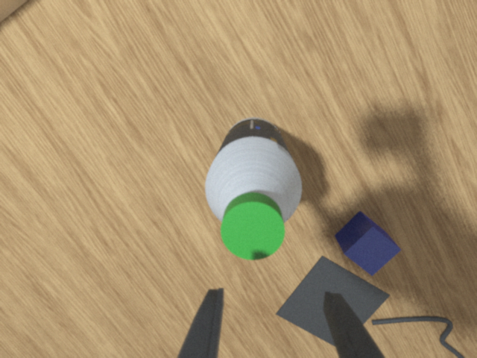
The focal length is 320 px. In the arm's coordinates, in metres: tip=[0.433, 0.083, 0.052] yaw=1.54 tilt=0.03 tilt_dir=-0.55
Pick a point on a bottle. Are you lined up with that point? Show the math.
Bottle: at (253, 172)
Going straight down, the gripper lands at: (268, 238)
Offset right in the picture: about -0.008 m
Offset up in the picture: about 0.023 m
Picture right, in the arm's axes = (cos(yaw), sin(yaw)) = (cos(1.54), sin(1.54)) = (0.031, 1.000)
Picture up, in the arm's axes = (-sin(yaw), cos(yaw)) = (-1.000, 0.031)
Move = offset right * picture right + offset up * picture up = -0.008 * (0.031, 1.000) + 0.023 * (-1.000, 0.031) = (-0.023, -0.007) m
Target = tip + move = (0.433, 0.083) + (-0.023, -0.007) = (0.410, 0.076) m
Distance to move = sqrt((-0.023)^2 + (-0.007)^2) = 0.024 m
Lined up (within 0.02 m)? 0.024 >= 0.02, so no
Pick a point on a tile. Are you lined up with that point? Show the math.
Tile: at (332, 280)
Going straight down, the gripper lands at: (268, 238)
Offset right in the picture: about 0.090 m
Offset up in the picture: about -0.153 m
Picture right, in the arm's axes = (cos(yaw), sin(yaw)) = (cos(1.54), sin(1.54)) = (0.031, 1.000)
Picture up, in the arm's axes = (-sin(yaw), cos(yaw)) = (-1.000, 0.031)
Move = offset right * picture right + offset up * picture up = 0.090 * (0.031, 1.000) + (-0.153) * (-1.000, 0.031) = (0.156, 0.085) m
Target = tip + move = (0.433, 0.083) + (0.156, 0.085) = (0.589, 0.168) m
Distance to move = sqrt(0.156^2 + 0.085^2) = 0.178 m
Lined up (within 0.02 m)? 0.178 >= 0.02, so no
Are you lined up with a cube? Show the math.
Cube: at (366, 243)
Going straight down, the gripper lands at: (268, 238)
Offset right in the picture: about 0.107 m
Offset up in the picture: about -0.083 m
Picture right, in the arm's axes = (cos(yaw), sin(yaw)) = (cos(1.54), sin(1.54)) = (0.031, 1.000)
Picture up, in the arm's axes = (-sin(yaw), cos(yaw)) = (-1.000, 0.031)
Move = offset right * picture right + offset up * picture up = 0.107 * (0.031, 1.000) + (-0.083) * (-1.000, 0.031) = (0.086, 0.104) m
Target = tip + move = (0.433, 0.083) + (0.086, 0.104) = (0.519, 0.187) m
Distance to move = sqrt(0.086^2 + 0.104^2) = 0.135 m
Lined up (within 0.02 m)? 0.135 >= 0.02, so no
